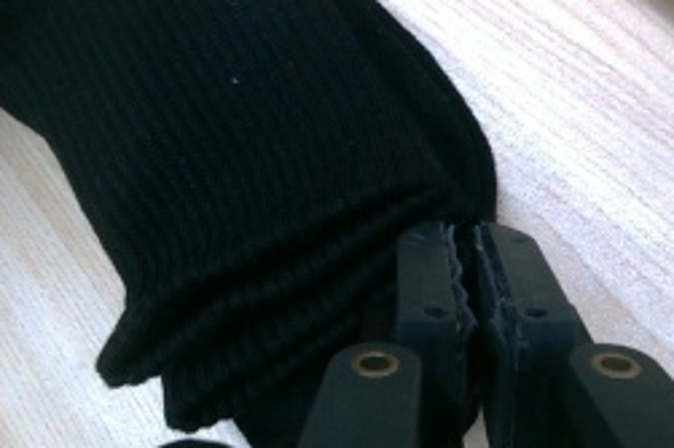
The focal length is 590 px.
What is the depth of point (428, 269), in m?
0.09
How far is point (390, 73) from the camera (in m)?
0.13
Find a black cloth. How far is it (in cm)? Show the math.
Pixel: (253, 119)
Edges: (87, 216), (442, 69)
Span in pixels = sqrt((442 - 87)^2 + (216 - 69)^2) = 384 px
Actual span: about 8.1 cm
Distance = focal length * actual span / span in pixels = 590 * 8.1 / 384 = 12.4 cm
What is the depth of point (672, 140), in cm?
12.4
